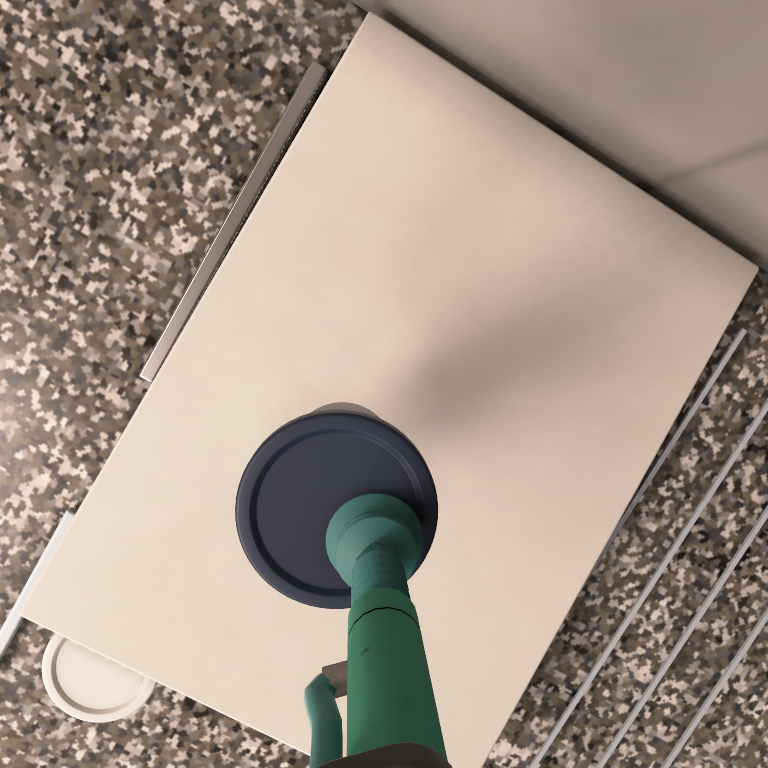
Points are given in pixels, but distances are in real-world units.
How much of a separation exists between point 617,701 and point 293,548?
0.316 m

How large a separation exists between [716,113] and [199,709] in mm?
428

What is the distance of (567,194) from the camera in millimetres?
367

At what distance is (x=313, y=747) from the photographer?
0.126 meters

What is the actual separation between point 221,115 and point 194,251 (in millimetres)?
77

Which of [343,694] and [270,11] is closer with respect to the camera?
[343,694]

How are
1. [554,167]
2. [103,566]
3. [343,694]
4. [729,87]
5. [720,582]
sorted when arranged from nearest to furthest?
[343,694] < [729,87] < [103,566] < [554,167] < [720,582]

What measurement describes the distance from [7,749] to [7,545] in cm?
13.2

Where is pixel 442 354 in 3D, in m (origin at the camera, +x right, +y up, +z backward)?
(0.032, 0.016, -0.361)

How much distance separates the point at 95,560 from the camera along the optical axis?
0.342 metres

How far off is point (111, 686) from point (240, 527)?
200 mm

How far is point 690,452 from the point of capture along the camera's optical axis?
0.416 meters

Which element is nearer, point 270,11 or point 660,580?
point 270,11

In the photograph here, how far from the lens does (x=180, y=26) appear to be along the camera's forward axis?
36.6 cm

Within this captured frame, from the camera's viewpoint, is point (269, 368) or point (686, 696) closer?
point (269, 368)

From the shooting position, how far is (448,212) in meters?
0.359

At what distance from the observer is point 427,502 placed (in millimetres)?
225

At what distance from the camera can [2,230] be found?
375 mm

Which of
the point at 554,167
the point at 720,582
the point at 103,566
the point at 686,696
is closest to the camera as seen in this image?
the point at 103,566

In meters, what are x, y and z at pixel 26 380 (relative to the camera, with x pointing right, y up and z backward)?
(-0.206, 0.002, -0.387)

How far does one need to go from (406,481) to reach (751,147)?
8.16 inches

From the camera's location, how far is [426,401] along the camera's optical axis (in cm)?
36.1

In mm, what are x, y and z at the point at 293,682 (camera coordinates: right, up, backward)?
(-48, -159, -358)
